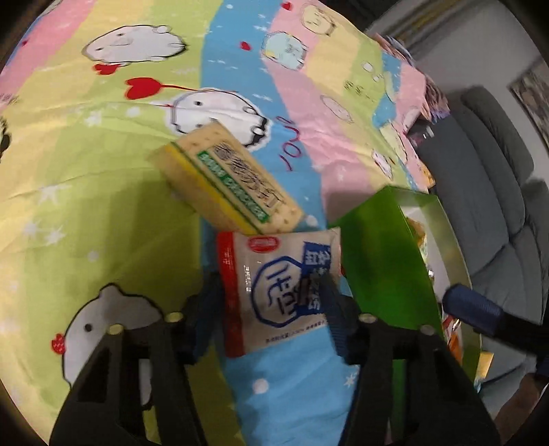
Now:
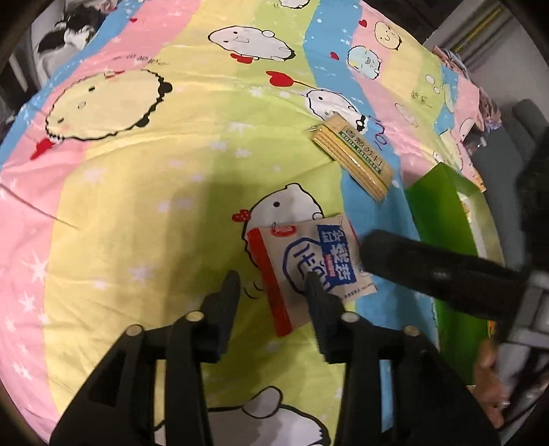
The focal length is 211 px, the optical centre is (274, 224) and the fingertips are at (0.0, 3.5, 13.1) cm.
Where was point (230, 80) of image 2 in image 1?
[72, 108]
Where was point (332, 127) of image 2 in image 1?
[189, 146]
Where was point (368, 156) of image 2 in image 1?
[248, 192]
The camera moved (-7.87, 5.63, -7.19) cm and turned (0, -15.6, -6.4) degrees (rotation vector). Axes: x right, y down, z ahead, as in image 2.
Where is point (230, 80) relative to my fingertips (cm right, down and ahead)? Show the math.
Match in image 1: (72, 108)
Lens distortion: too large to triangulate
Estimated depth ~ 20.8 cm
Right of the camera ~ -5.4 cm
Down from the camera ~ -17.4 cm
From the fingertips = (right, down, depth) - fingertips = (-5.4, -17.4, 20.8) - (0.0, 3.5, 13.1) = (-5.4, -20.9, 7.7) cm
Between the fingers? no
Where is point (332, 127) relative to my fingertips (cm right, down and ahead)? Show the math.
Match in image 1: (189, 146)
Lens distortion: too large to triangulate
Estimated depth ~ 20.1 cm
Right of the camera ~ 6.1 cm
Down from the camera ~ -10.2 cm
From the fingertips = (right, down, depth) - fingertips = (6.1, -10.2, 20.1) - (0.0, 3.5, 13.1) = (6.1, -13.7, 7.0) cm
Between the fingers? no
